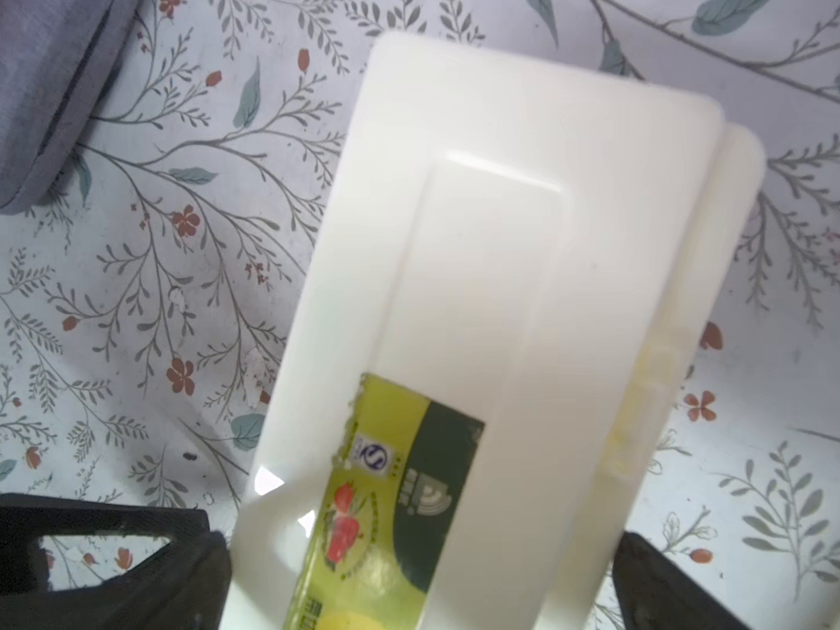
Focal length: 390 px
The gap from the gripper tips to the closed dispenser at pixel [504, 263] is around 6.8 centimeters.
